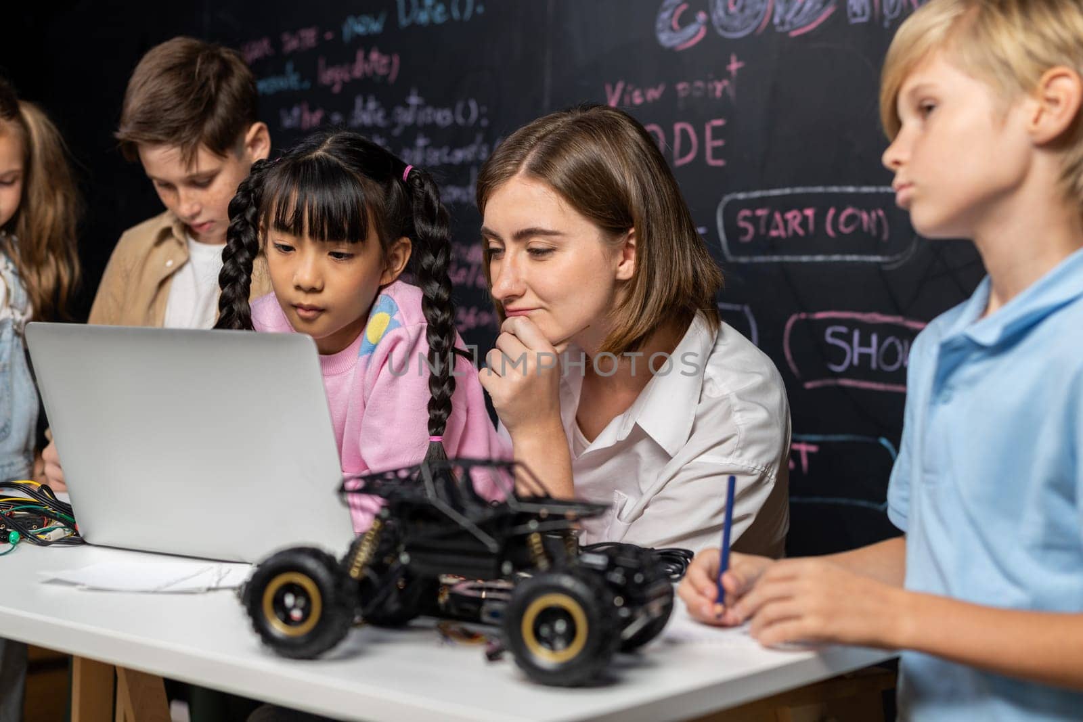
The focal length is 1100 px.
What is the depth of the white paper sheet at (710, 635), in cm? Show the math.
Opposite edges: (672, 615), (756, 647)
True span: about 7.7 cm
Span in pixels = sqrt((756 - 672)^2 + (647 - 615)^2) = 90 px
Distance from the camera = focal length * true span / span in pixels = 1100 * 7.7 / 90 = 94.1 cm
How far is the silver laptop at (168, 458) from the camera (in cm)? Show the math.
Opposite edges: (53, 438), (335, 438)
True span: about 28.6 cm
Span in pixels = 335 - 53 = 282 px
Distance from the camera = focal length * true span / span in pixels = 1100 * 28.6 / 282 = 111.6 cm
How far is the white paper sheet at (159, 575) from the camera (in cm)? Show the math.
Opposite edges: (43, 578), (246, 578)
True span: about 20.4 cm
Span in pixels = 246 - 43 = 203 px
Distance from the camera = focal length * true span / span in pixels = 1100 * 20.4 / 203 = 110.5 cm
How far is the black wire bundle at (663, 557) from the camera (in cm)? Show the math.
Opposite edges: (584, 545), (683, 576)
True span: about 11.3 cm
Span in pixels = sqrt((683 - 584)^2 + (576 - 545)^2) = 104 px
Distance from the camera = focal length * true span / span in pixels = 1100 * 11.3 / 104 = 119.5 cm
